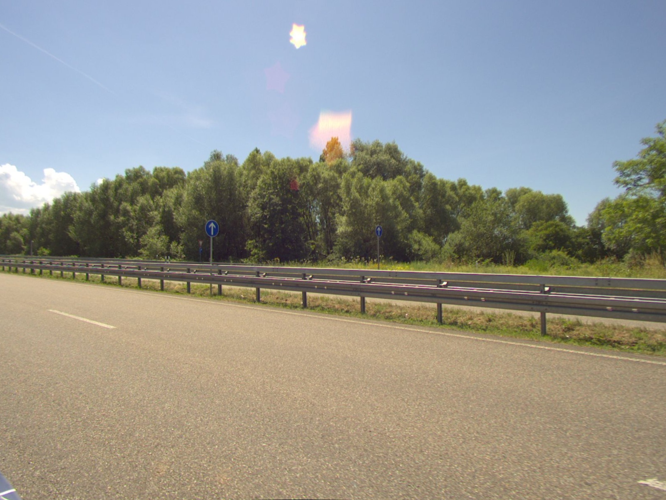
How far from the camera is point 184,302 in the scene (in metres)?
12.0

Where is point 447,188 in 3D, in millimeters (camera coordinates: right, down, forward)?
(19067, -10014, 71116)

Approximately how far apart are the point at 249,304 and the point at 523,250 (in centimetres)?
3854

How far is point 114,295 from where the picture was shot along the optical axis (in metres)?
13.7

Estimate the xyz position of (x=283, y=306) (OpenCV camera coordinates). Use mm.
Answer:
(-1370, 1497, 11286)

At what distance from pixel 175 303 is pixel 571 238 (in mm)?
53205

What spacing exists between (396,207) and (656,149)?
23028mm

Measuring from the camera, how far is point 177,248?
52.1 m

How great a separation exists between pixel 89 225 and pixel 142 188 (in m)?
9.76

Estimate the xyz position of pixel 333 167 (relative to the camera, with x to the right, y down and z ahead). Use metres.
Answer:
(0.00, -10.43, 53.97)

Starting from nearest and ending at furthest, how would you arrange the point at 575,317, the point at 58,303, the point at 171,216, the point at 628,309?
the point at 628,309 → the point at 575,317 → the point at 58,303 → the point at 171,216

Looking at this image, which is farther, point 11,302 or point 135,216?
point 135,216

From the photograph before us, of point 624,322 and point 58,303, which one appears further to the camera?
point 58,303

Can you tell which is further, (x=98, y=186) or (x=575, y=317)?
(x=98, y=186)

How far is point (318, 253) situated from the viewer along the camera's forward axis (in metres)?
61.5

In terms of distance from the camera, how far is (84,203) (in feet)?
200

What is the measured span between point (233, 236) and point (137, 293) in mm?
35089

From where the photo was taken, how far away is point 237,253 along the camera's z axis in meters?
54.6

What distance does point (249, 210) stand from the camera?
150 ft

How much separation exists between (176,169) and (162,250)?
71.3 feet

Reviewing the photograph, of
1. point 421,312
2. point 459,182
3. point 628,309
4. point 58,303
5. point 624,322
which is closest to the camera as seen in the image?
point 628,309

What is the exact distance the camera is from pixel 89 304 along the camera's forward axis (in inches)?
438

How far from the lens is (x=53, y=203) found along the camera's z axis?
2743 inches
